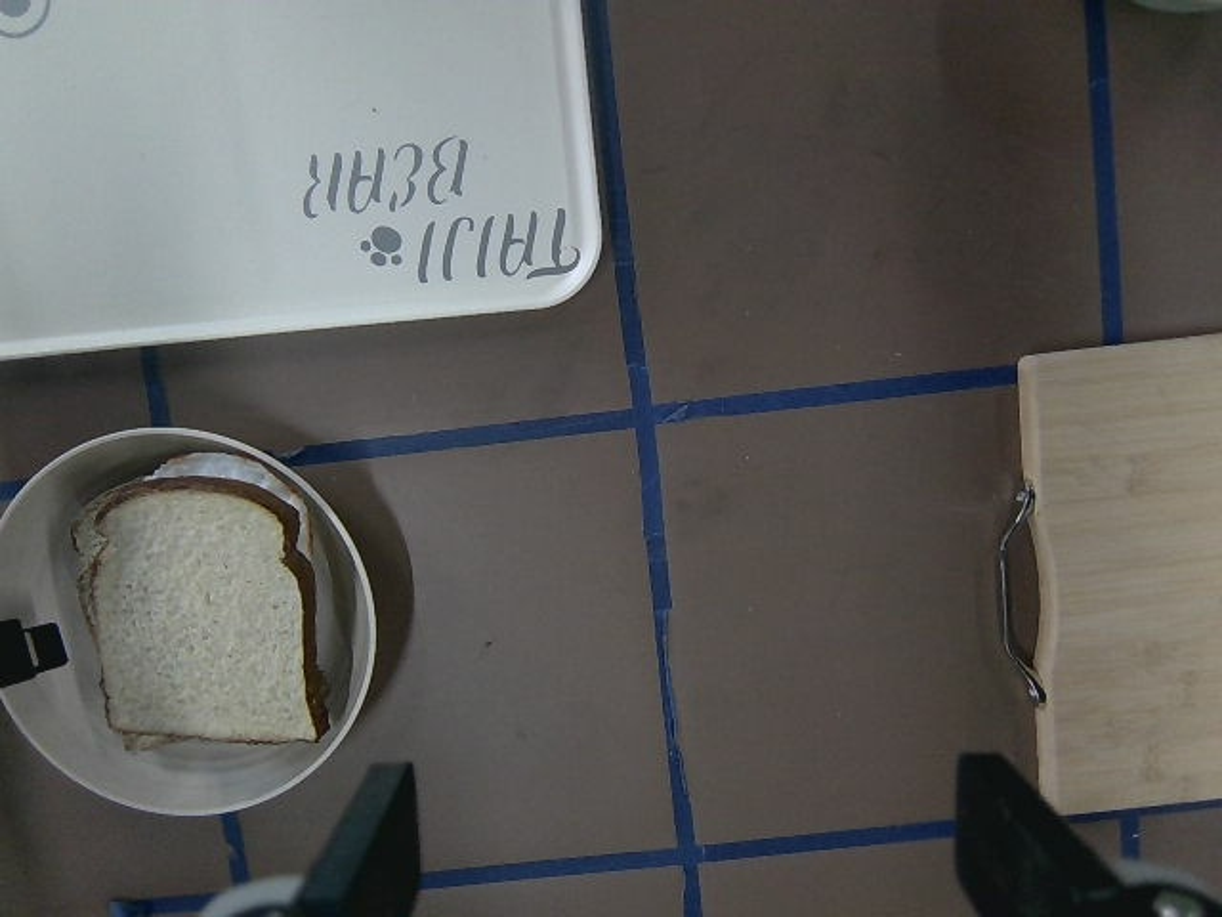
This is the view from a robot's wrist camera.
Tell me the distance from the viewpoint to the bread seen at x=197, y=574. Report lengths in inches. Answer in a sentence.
The distance between the lens and the bread seen at x=197, y=574 is 16.4 in.
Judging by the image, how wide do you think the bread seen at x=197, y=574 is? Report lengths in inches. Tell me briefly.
Edge to edge, the bread seen at x=197, y=574 spans 4.4 in.
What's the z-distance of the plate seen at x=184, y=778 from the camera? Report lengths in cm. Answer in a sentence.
From where the picture was taken, the plate seen at x=184, y=778 is about 46.3 cm away.
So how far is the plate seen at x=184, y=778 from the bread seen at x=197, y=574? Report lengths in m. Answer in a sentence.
In the real scene, the plate seen at x=184, y=778 and the bread seen at x=197, y=574 are separated by 0.126 m, point to point.
